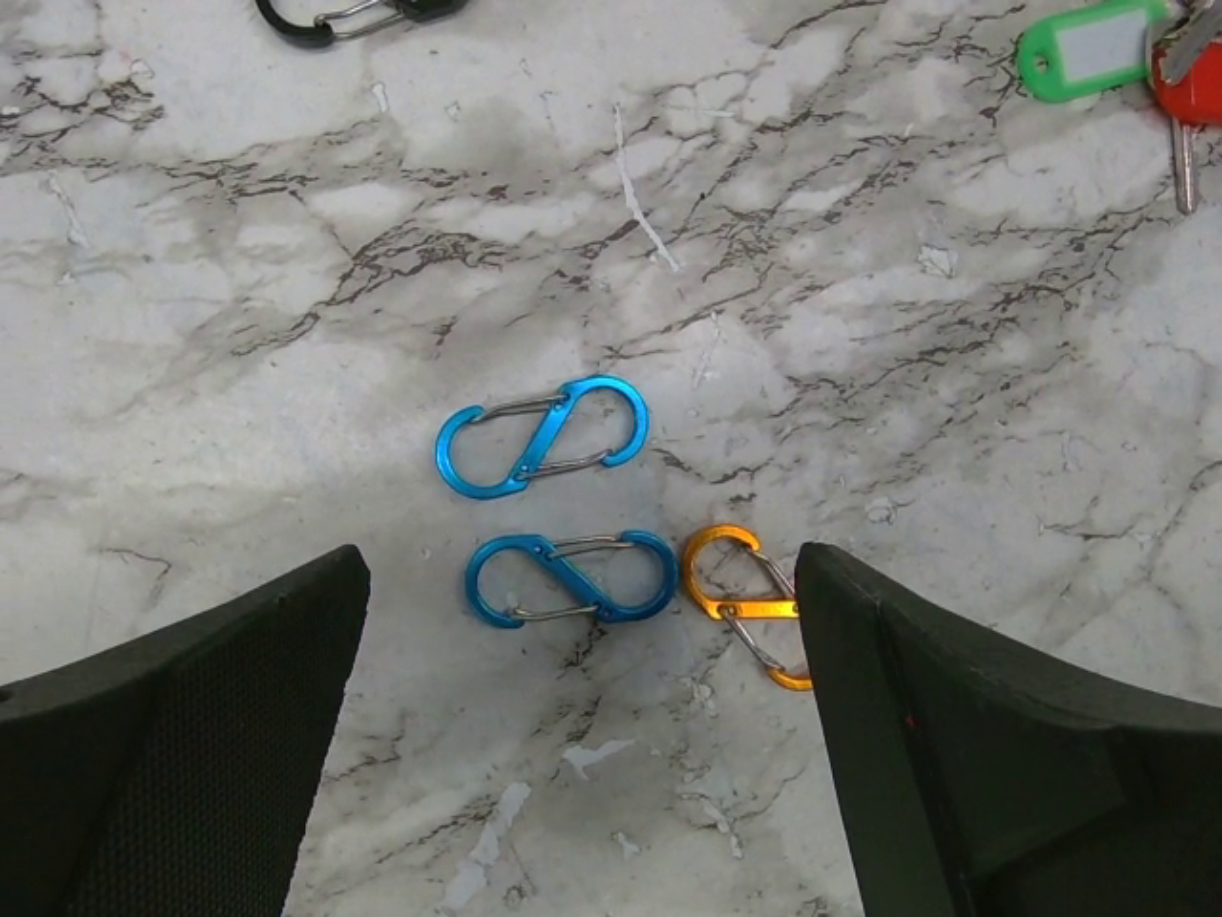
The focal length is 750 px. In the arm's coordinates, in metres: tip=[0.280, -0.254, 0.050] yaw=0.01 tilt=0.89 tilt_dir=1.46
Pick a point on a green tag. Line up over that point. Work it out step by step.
Green tag: at (1079, 52)
Going straight down, the gripper lands at: (566, 546)
Gap right in the image ≈ 0.140 m
Gap up in the image ≈ 0.132 m
Image right, in the arm's axes = (cos(yaw), sin(yaw)) = (cos(0.01), sin(0.01)) = (1.000, 0.010)
Image up, in the arm's axes = (-sin(yaw), cos(yaw)) = (-0.010, 1.000)
Move = gap right × image right + gap up × image up = 0.140 × (1.000, 0.010) + 0.132 × (-0.010, 1.000) = (0.139, 0.133) m
Target = tip + move = (0.280, -0.254) + (0.139, 0.133) = (0.419, -0.121) m
Length of the move = √(0.139² + 0.133²) = 0.192 m
Lined up to begin with (within 0.02 m)? 0.192 ≥ 0.02, so no
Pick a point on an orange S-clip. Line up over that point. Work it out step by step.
Orange S-clip: at (728, 610)
Going straight down, the gripper lands at: (566, 546)
Gap right in the image ≈ 0.041 m
Gap up in the image ≈ -0.016 m
Image right, in the arm's axes = (cos(yaw), sin(yaw)) = (cos(0.01), sin(0.01)) = (1.000, 0.010)
Image up, in the arm's axes = (-sin(yaw), cos(yaw)) = (-0.010, 1.000)
Move = gap right × image right + gap up × image up = 0.041 × (1.000, 0.010) + (-0.016) × (-0.010, 1.000) = (0.041, -0.016) m
Target = tip + move = (0.280, -0.254) + (0.041, -0.016) = (0.321, -0.270) m
Length of the move = √(0.041² + (-0.016)²) = 0.044 m
Lined up to begin with (within 0.02 m)? 0.044 ≥ 0.02, so no
